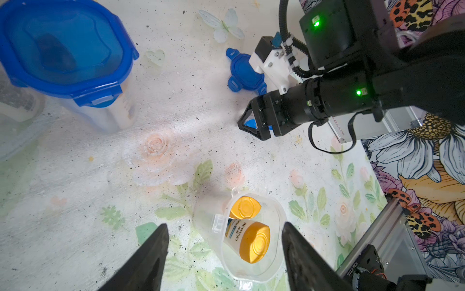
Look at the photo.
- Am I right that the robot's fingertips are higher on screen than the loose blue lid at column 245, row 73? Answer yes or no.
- No
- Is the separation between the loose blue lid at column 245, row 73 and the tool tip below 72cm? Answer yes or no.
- Yes
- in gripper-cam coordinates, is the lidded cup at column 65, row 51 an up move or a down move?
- Up
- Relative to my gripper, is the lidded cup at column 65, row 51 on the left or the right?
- Left
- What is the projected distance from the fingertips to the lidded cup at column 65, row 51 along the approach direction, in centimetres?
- 8.0cm
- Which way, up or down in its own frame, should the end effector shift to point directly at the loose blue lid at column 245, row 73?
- Up
